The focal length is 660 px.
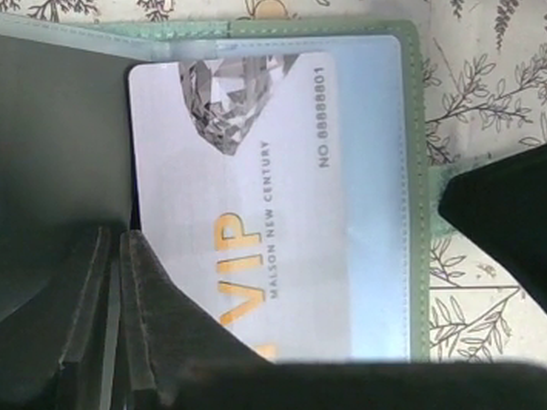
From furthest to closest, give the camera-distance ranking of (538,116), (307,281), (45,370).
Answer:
1. (538,116)
2. (307,281)
3. (45,370)

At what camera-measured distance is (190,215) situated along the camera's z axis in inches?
6.14

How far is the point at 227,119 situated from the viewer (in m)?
0.16

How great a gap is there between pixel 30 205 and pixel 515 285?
15.4cm

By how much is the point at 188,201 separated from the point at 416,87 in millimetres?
79

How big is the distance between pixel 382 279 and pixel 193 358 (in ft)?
0.41

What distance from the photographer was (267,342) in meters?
0.17

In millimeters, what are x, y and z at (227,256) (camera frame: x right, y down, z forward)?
(-12, 12, 162)

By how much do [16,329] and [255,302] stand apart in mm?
88

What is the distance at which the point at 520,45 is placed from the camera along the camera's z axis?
217 mm

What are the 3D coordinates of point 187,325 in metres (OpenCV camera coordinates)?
(-0.012, 0.017, 0.092)

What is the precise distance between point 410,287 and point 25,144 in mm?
120

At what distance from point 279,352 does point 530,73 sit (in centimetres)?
11.7

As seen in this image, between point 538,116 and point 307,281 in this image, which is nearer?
point 307,281

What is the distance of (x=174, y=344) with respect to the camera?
0.279 feet

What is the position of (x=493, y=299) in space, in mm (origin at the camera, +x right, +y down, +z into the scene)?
(64, 28, 221)

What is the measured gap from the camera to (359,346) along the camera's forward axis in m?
0.20

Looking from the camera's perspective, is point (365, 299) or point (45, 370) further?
point (365, 299)

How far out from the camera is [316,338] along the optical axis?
184mm

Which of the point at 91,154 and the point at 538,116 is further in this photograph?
the point at 538,116

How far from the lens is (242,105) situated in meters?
0.16

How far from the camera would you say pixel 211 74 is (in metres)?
0.15

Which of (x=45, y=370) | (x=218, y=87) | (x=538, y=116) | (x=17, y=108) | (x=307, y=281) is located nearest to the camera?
(x=45, y=370)
